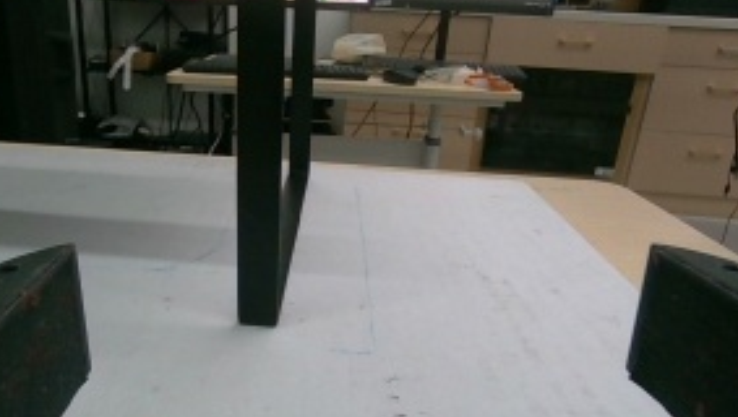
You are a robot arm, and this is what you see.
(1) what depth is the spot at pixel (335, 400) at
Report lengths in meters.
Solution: Along the camera's viewing axis, the spot at pixel (335, 400) is 0.173 meters out.
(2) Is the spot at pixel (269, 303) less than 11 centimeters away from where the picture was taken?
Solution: No
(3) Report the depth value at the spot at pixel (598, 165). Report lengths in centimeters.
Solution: From the lens, the spot at pixel (598, 165) is about 265.4 centimeters away.
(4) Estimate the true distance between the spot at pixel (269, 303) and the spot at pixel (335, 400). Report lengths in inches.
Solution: As the crow flies, the spot at pixel (269, 303) to the spot at pixel (335, 400) is 1.8 inches.
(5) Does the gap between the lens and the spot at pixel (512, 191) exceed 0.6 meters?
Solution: No
